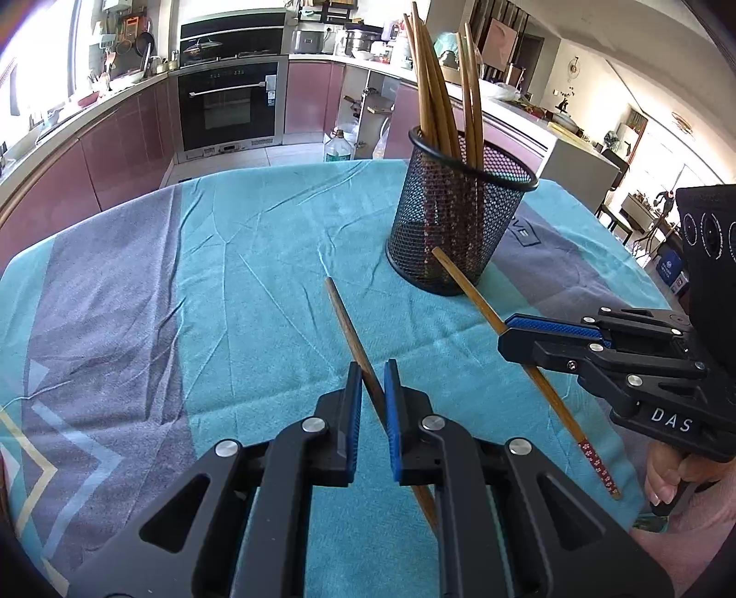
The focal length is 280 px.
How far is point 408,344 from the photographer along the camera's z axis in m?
0.17

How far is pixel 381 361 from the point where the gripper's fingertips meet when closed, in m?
0.03

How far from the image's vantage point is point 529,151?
0.61m

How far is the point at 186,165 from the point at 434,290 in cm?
235.5

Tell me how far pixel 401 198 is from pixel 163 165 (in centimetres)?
212.1

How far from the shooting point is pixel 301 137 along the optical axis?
2.07 metres

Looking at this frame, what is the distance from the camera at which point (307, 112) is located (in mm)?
1915

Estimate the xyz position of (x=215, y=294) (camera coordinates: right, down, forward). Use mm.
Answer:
(-103, -1, 167)

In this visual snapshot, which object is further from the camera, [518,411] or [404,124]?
[404,124]

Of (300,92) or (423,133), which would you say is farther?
(300,92)

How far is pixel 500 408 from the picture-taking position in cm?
15.0

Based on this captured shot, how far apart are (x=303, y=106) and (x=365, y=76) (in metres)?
0.73

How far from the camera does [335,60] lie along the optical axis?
1528 mm

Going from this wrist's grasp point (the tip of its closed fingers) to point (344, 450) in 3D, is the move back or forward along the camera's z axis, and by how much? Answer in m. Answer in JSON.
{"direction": "back", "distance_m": 0.058}

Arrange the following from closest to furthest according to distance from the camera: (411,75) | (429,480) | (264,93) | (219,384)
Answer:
(429,480), (219,384), (411,75), (264,93)

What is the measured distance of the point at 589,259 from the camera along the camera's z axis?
0.29 meters

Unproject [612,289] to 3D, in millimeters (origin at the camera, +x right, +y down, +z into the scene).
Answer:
(304, -8, 260)

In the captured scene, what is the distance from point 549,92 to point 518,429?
510.7cm

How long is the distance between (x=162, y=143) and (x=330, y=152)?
1.27 m

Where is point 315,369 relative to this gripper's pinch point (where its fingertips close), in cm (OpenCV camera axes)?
(-3.0, 0.5, 1.9)

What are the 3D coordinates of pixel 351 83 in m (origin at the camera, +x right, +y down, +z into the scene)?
(-0.136, -1.440, 1.521)

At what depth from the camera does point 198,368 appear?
0.13m

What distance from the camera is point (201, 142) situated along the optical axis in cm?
170.3

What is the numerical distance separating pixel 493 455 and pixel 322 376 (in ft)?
0.33

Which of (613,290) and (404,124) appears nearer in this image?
(613,290)

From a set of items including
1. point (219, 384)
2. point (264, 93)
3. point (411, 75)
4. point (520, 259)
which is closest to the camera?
point (219, 384)

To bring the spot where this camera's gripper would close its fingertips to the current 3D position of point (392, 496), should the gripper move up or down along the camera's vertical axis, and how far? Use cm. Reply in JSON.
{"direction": "down", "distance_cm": 6.1}
